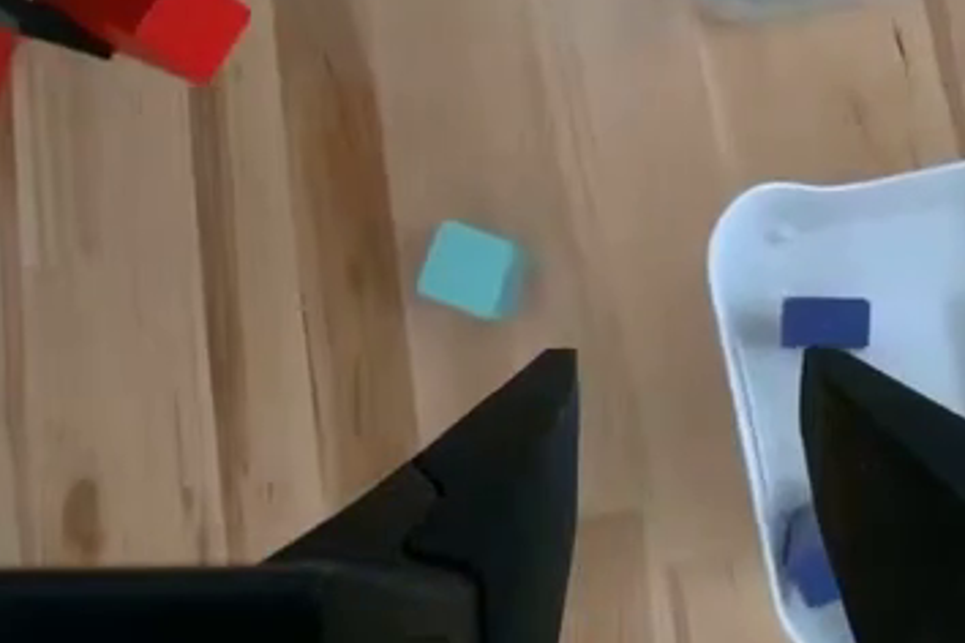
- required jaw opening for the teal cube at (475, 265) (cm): 3.6
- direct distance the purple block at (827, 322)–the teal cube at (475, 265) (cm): 13.3
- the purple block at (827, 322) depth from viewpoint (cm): 25.0
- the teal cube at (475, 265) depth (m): 0.323
